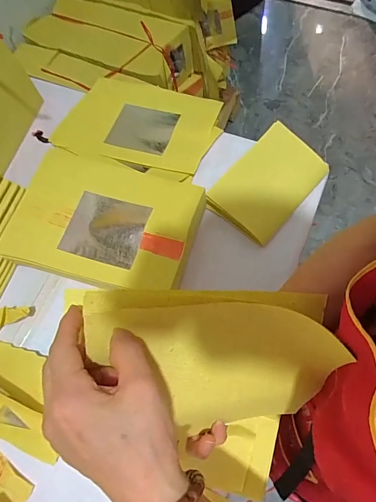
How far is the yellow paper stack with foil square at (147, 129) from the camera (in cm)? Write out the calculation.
Edge pixels: (71, 109), (213, 142)
True size: about 23.7 cm
Apparent size = sqrt((213 - 71)^2 + (142 - 109)^2) = 146 px
Focal length: about 340 px
Distance from the camera = focal length * true size / apparent size = 340 * 23.7 / 146 = 55.2 cm
